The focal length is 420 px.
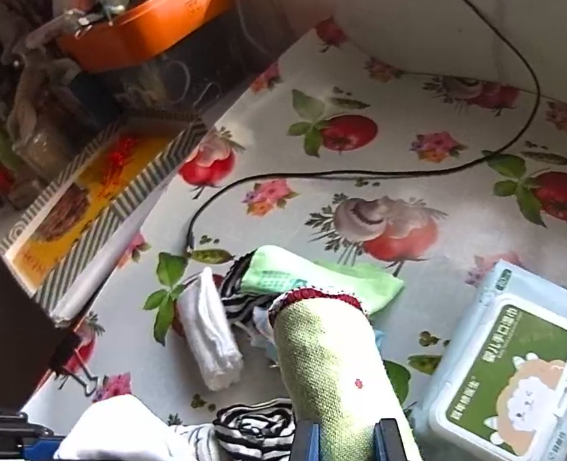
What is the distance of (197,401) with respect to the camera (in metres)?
0.311

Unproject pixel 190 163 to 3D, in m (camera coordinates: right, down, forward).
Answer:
(-0.108, -0.080, 0.473)

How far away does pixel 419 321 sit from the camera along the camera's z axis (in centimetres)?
29.2

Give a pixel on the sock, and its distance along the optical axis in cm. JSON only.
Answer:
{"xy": [126, 440], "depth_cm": 17.7}

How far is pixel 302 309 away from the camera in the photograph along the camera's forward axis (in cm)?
13.8

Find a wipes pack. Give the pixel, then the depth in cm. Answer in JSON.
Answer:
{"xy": [520, 393], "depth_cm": 17.5}

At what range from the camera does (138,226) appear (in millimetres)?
513

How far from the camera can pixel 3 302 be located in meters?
1.169

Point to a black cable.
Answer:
[342,173]

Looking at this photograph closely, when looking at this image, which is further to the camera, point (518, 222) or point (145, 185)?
point (145, 185)

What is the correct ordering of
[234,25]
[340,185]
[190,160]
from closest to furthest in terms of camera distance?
1. [340,185]
2. [190,160]
3. [234,25]

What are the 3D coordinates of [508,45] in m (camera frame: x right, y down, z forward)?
(0.237, -0.224, 0.390)

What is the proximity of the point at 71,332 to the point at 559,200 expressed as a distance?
0.521 meters

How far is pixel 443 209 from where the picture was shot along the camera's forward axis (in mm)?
357

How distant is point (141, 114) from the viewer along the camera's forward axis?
26.74 inches

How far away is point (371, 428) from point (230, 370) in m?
0.203

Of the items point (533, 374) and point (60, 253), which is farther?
point (60, 253)

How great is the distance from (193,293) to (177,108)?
1.231 feet

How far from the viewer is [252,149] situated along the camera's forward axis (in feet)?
1.607

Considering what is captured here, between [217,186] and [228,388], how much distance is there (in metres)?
0.239
